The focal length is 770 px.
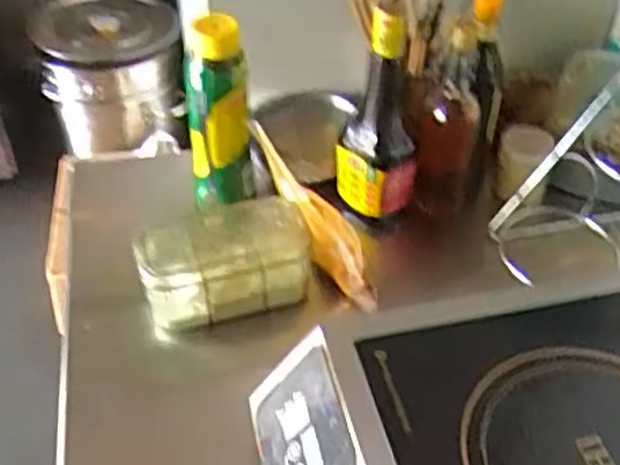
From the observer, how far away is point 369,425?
0.603 metres

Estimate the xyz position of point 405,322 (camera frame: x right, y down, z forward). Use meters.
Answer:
(0.083, 0.078, 0.670)

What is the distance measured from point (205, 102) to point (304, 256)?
24.1 centimetres

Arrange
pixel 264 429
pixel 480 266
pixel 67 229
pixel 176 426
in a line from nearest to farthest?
1. pixel 264 429
2. pixel 176 426
3. pixel 480 266
4. pixel 67 229

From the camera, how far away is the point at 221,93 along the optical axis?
35.33 inches

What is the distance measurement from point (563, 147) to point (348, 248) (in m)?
0.301

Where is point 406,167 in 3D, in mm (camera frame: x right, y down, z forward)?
(118, -80, 942)

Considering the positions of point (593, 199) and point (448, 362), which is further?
point (593, 199)

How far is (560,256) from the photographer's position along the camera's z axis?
97.3 centimetres

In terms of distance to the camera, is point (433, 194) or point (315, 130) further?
point (315, 130)

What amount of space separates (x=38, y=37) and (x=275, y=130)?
1284 millimetres

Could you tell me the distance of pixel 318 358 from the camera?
0.668 metres

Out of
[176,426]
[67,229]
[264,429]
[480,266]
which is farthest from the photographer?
[67,229]

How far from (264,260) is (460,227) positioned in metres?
0.313

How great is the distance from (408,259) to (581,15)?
41.1 centimetres

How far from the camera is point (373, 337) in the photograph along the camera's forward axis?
2.166 feet

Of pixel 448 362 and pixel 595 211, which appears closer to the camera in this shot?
pixel 448 362

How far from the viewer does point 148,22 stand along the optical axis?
2050 mm

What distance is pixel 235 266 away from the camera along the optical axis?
81.8 cm

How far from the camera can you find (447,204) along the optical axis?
993mm

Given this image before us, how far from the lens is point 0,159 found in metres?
2.156

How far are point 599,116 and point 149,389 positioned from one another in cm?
60.7

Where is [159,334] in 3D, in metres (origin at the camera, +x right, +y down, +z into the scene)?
(-0.166, 0.113, 0.866)
